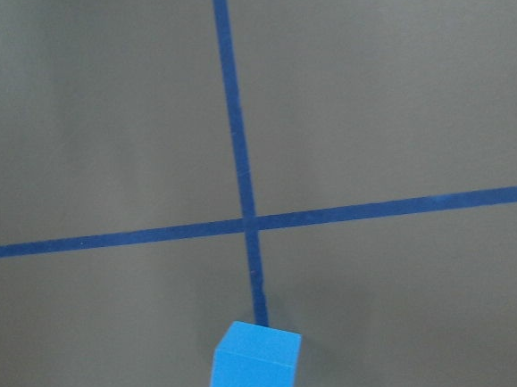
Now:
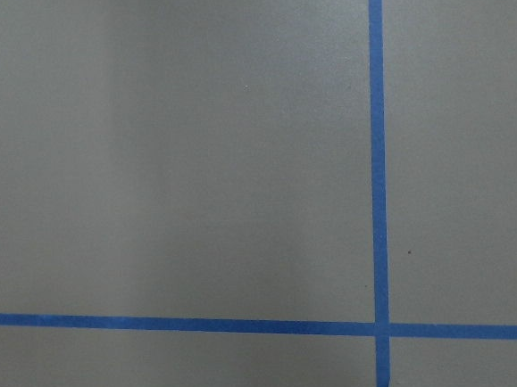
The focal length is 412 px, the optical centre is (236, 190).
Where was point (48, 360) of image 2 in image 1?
[445, 253]
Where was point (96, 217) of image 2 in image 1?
[494, 58]
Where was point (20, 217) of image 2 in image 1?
[376, 78]
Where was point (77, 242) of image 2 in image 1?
[468, 97]
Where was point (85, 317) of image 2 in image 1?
[493, 192]
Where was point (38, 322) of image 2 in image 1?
[424, 207]
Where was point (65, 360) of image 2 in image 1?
[470, 250]
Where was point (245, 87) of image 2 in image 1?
out of view
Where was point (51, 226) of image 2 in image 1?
[425, 81]
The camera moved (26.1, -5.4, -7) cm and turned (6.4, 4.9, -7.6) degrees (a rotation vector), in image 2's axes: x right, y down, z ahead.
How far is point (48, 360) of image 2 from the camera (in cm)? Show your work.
In image 1: (445, 253)
Lens distortion: small
With the camera's turn undone = (445, 253) rotated by (-6.4, -4.9, 7.6) degrees = (394, 322)
Parallax in x = 394 − 48 = 346 px
Pixels from centre = 394 − 236 = 158 px
Depth = (focal length × move right − pixels from centre × move ahead) ÷ parallax = (412 × 26.1 − 158 × (-7)) ÷ 346 = (10753.2 − (-1106)) ÷ 346 = 11859.2 ÷ 346 = 34.3 cm
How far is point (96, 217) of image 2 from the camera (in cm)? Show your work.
In image 1: (494, 58)
Lens distortion: small
With the camera's turn undone = (494, 58) rotated by (-6.4, -4.9, 7.6) degrees = (453, 142)
Parallax in x = 453 − 96 = 357 px
Pixels from centre = 453 − 236 = 217 px
Depth = (focal length × move right − pixels from centre × move ahead) ÷ parallax = (412 × 26.1 − 217 × (-7)) ÷ 357 = (10753.2 − (-1519)) ÷ 357 = 12272.2 ÷ 357 = 34.4 cm
